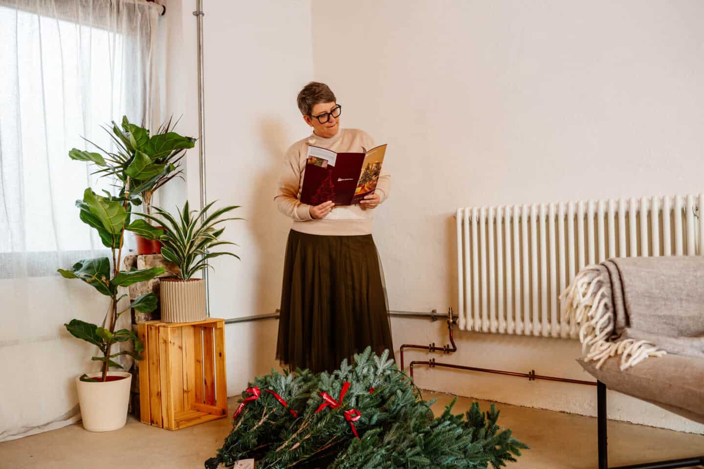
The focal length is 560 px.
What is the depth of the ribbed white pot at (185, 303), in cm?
241.4
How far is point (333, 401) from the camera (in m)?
1.618
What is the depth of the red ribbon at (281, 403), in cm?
177.7
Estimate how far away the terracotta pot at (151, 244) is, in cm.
257.2
